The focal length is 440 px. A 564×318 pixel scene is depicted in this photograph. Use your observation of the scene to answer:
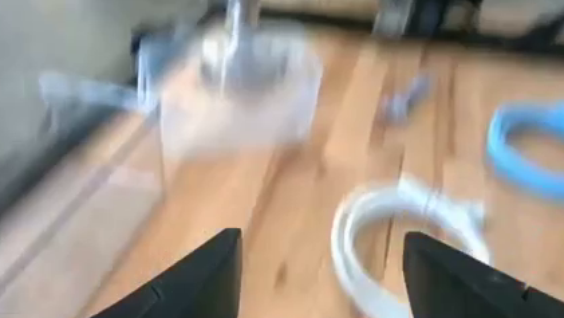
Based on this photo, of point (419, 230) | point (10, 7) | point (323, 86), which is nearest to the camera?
point (419, 230)

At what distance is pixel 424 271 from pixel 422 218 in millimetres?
325

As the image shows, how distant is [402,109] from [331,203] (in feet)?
0.59

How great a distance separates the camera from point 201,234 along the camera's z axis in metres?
0.39

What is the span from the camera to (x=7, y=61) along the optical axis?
2362 millimetres

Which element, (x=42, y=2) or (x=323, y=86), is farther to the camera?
(x=42, y=2)

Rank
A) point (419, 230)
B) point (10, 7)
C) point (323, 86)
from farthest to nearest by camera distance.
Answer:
point (10, 7), point (323, 86), point (419, 230)

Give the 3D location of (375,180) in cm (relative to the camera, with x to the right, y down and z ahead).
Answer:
(9.5, 2.2, 43.7)

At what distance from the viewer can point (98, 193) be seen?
0.42 m

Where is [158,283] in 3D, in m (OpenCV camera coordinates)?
(-0.022, 0.022, 0.075)

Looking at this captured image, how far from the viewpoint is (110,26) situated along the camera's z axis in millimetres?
2681

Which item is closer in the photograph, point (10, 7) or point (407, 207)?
point (407, 207)

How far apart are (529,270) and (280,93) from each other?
0.34 metres

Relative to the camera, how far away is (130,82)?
57.3cm

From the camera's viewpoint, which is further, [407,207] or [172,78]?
[172,78]

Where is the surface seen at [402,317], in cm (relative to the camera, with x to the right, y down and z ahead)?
(8.7, 11.5, 31.0)

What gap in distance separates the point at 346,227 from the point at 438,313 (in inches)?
11.42

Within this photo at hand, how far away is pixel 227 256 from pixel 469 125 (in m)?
0.48

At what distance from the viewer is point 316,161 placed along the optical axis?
459 mm

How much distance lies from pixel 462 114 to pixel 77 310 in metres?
0.45

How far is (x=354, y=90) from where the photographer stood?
22.05 inches

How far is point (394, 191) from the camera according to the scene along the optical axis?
0.40 m

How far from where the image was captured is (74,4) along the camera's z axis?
114.09 inches
